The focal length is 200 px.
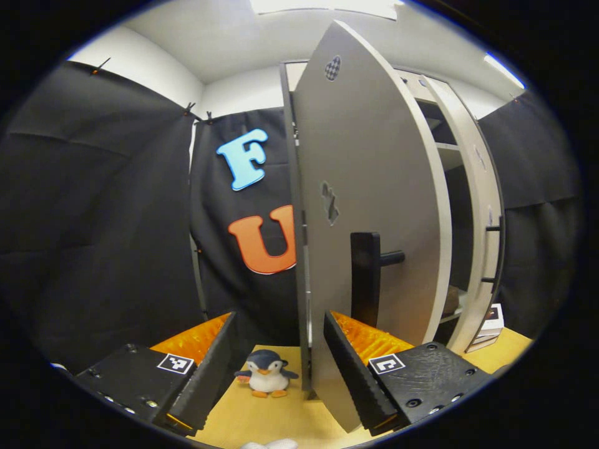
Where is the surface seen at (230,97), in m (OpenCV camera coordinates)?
(-0.648, -1.416, 1.485)

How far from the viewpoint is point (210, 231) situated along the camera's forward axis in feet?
3.050

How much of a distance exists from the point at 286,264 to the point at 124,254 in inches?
28.07

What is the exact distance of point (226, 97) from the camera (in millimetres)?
1485

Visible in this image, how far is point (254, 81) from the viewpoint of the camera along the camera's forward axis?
150.2 centimetres

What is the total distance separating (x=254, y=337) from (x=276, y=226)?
715mm

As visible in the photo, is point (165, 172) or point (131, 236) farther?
point (165, 172)

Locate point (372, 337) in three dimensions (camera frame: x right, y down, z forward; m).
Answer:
(0.044, 0.075, 0.094)

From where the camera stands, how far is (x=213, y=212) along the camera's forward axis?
929 mm

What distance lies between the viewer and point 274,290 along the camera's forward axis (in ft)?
3.037

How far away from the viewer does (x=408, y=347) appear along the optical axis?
0.248ft

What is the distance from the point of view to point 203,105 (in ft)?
4.826

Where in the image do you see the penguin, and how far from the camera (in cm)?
(266, 373), 44.3 cm

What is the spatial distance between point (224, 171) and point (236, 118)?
15.36 inches

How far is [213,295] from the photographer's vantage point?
923mm

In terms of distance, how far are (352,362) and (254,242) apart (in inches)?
34.78

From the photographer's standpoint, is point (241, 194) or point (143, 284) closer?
point (143, 284)

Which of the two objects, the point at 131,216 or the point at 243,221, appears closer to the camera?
the point at 131,216
